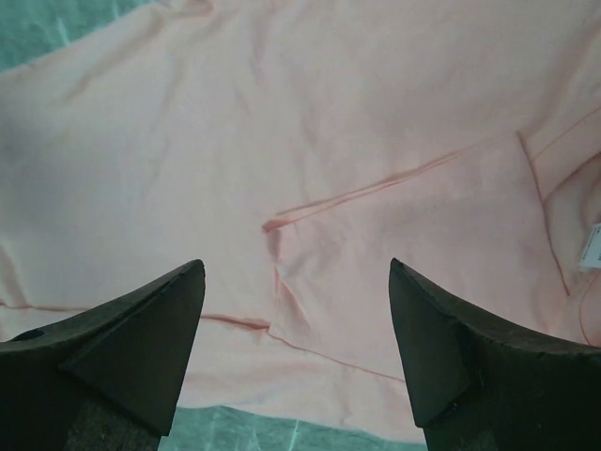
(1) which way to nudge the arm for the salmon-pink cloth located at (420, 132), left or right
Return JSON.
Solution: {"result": "right"}
